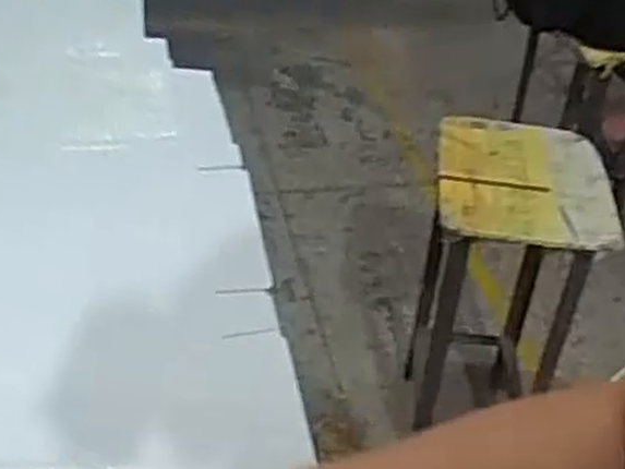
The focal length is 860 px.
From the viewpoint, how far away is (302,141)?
2.133 meters

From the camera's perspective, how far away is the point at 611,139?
5.962 feet

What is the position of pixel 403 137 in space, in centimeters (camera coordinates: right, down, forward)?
(23.8, -25.4, 227.0)

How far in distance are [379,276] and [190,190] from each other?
3.368 feet

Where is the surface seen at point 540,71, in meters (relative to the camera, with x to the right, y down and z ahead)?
(0.677, -0.484, 2.551)

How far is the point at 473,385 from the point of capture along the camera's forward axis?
1.529 metres

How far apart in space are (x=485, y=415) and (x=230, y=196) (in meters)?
0.453

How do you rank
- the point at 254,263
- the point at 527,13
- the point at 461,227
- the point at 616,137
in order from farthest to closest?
the point at 616,137 → the point at 527,13 → the point at 461,227 → the point at 254,263

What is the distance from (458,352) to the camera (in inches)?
60.87

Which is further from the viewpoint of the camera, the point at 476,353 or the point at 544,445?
the point at 476,353

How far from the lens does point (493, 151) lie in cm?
123.1

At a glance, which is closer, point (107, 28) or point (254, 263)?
point (254, 263)

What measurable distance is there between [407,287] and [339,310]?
0.530 feet

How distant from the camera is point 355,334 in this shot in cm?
168.1

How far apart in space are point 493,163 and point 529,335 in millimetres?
661

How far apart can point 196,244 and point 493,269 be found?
3.589 ft

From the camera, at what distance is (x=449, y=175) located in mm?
1186

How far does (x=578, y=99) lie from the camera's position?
1.950m

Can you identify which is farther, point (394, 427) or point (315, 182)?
point (315, 182)

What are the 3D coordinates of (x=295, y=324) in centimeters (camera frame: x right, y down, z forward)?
(-3.3, 17.3, 166.0)

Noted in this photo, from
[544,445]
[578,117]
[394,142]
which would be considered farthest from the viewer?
[394,142]

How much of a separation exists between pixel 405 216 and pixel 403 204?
0.187 feet

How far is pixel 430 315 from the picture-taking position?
148.8 cm
